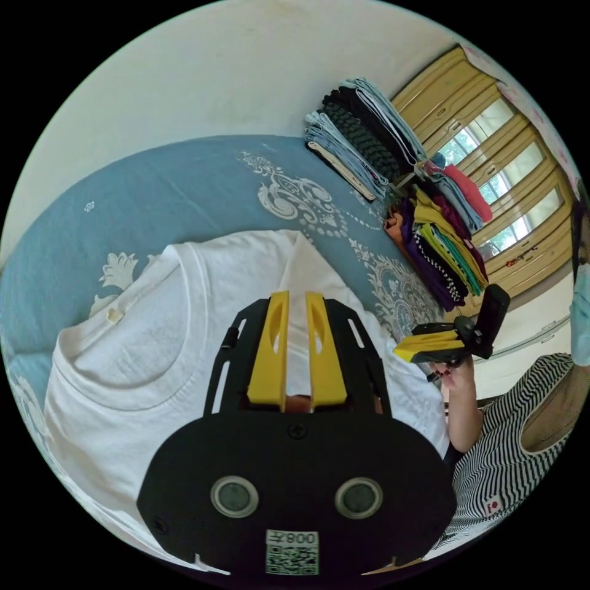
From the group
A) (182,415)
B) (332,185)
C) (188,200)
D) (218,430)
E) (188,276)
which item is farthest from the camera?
(332,185)

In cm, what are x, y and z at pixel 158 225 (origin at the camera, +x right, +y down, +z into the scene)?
(-17.4, -9.4, 16.2)

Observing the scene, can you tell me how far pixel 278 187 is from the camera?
297 millimetres

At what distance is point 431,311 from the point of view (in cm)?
40.7

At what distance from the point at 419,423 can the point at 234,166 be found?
619 mm

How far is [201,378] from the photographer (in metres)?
0.138

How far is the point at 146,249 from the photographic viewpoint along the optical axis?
14.9 cm

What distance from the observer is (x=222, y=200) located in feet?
0.725

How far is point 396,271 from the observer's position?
0.380 metres

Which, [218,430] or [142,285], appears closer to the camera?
[218,430]

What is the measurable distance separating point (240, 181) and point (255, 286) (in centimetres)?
20.9

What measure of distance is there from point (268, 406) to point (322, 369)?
2.8cm

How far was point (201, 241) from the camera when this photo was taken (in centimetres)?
18.5

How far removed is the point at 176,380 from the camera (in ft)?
0.413

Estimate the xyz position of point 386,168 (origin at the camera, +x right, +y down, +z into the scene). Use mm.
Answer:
(264, -389, 378)

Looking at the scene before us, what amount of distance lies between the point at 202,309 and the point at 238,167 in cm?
29.0

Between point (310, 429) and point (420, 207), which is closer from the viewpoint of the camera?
point (310, 429)

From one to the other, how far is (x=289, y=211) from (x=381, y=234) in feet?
0.953

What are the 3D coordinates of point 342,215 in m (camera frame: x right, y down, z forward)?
(0.104, -0.196, 0.363)

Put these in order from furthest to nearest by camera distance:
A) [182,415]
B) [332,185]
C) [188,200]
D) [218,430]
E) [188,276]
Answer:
[332,185] > [188,200] > [188,276] > [182,415] > [218,430]

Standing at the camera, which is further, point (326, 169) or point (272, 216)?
point (326, 169)

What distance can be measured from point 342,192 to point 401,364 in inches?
17.75

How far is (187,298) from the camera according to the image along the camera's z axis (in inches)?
6.05
